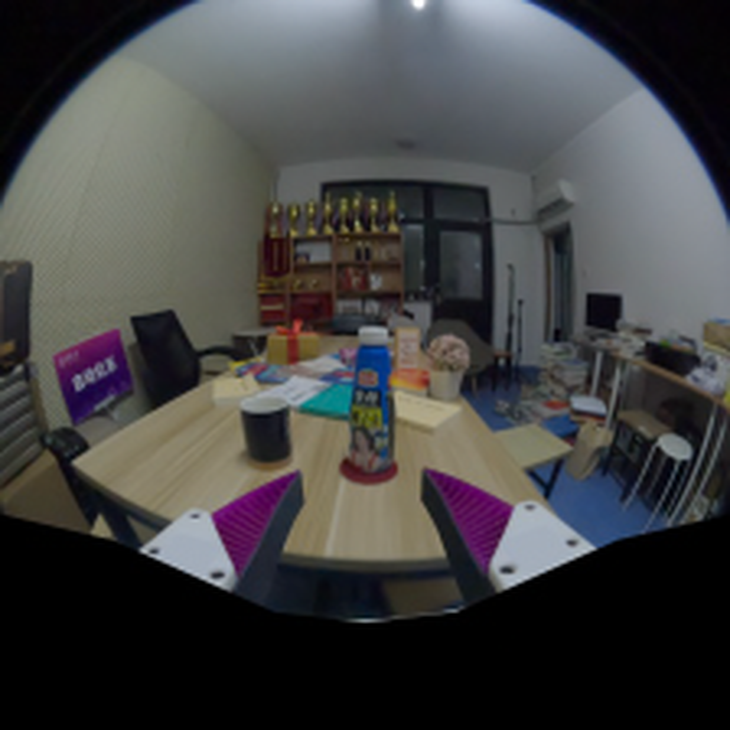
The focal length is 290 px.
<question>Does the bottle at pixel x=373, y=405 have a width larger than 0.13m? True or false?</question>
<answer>false</answer>
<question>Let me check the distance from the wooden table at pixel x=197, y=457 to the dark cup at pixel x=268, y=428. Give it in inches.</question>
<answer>6.6</answer>
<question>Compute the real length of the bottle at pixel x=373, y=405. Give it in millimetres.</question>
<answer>217</answer>
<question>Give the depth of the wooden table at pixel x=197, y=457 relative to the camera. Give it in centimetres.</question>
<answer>41.7</answer>
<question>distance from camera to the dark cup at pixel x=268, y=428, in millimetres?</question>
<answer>402</answer>
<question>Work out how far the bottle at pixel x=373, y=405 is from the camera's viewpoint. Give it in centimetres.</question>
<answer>38.9</answer>
